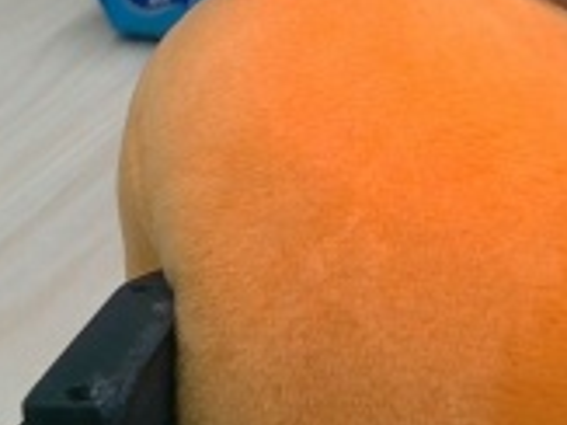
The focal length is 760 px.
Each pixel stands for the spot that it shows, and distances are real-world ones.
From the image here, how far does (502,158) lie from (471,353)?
0.022 m

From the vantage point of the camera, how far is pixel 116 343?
77mm

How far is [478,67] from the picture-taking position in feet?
0.287

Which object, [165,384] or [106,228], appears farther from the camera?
[106,228]

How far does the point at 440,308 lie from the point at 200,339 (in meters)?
0.026

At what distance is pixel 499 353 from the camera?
74 mm

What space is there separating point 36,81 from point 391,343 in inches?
11.33

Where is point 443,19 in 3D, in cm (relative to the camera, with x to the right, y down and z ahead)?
(2.0, -2.3, 9.2)

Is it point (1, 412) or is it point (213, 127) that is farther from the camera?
point (1, 412)

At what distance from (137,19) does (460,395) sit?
0.945 feet

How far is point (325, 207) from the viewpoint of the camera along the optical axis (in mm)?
81

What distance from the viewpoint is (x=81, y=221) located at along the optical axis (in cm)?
25.8

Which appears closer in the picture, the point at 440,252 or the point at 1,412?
the point at 440,252

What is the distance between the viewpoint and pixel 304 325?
0.078 meters

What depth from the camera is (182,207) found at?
0.090 meters

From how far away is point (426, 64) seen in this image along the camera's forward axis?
0.288 ft

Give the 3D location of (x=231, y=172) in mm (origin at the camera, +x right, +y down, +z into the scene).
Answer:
(-6, -4, 88)

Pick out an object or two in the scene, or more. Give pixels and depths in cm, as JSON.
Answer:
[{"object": "plush", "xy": [446, 249], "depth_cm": 7.8}]
